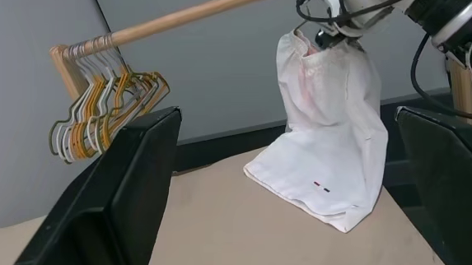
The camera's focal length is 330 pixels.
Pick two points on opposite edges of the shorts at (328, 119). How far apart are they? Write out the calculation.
True span ≈ 25.4 cm
Endpoints: (303, 210), (349, 45)
Apparent span = √((349 − 303)² + (210 − 45)²) = 171 px
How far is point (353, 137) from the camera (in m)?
0.560
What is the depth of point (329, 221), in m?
0.417
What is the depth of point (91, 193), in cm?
6.2
